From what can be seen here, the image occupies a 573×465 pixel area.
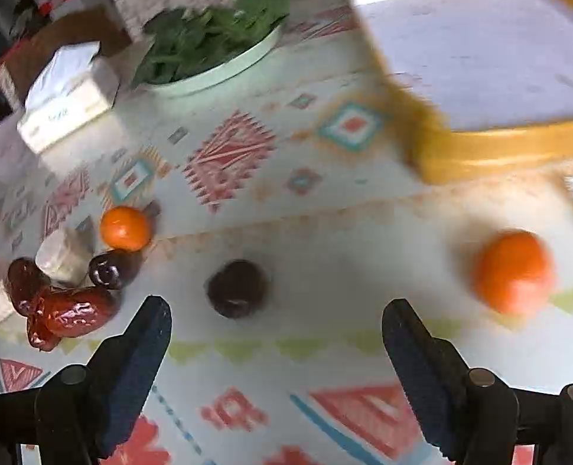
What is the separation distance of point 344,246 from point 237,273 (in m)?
0.055

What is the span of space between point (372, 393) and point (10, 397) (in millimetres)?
125

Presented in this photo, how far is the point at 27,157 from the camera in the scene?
17.01 inches

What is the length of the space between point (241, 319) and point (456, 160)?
0.128 meters

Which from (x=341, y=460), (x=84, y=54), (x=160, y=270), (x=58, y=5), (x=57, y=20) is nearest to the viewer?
(x=341, y=460)

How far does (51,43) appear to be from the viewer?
0.747 metres

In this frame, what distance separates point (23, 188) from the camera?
1.215 feet

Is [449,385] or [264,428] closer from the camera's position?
[449,385]

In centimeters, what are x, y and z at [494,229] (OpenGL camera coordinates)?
(10.1, 0.0, -15.5)

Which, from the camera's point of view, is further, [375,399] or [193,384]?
[193,384]

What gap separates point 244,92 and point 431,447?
300 millimetres

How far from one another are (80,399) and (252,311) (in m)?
0.113

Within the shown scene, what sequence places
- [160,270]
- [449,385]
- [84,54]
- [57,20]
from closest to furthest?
[449,385] → [160,270] → [84,54] → [57,20]

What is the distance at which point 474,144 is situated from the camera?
0.472ft

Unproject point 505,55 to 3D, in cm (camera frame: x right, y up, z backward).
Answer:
(17.7, 13.7, -22.6)

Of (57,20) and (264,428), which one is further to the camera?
(57,20)

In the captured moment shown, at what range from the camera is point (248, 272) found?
0.164 metres

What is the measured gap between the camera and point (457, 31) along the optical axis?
263mm

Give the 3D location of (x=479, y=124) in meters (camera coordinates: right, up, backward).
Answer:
(0.120, 0.065, -0.194)

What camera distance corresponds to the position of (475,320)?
0.443 feet

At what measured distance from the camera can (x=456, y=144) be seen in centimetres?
14.7

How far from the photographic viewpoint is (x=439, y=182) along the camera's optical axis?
17.8 centimetres

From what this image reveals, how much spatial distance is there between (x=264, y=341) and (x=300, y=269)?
4.0 cm
